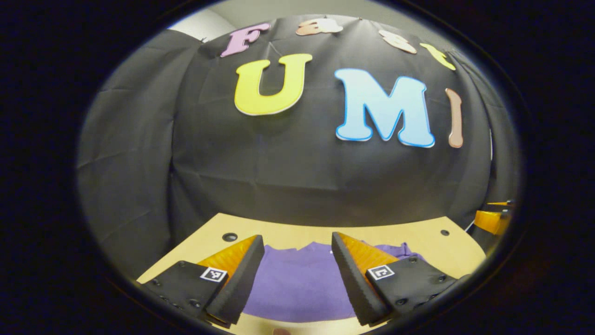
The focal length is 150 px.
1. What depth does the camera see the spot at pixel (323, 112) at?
47.1 cm
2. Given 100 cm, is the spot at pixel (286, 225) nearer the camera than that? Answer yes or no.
yes
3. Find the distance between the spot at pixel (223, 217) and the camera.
57.2 cm
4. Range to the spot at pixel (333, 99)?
45.6 cm
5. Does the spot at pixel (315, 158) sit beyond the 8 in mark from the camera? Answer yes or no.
yes
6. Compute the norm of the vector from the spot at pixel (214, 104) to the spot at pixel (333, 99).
52.6 cm
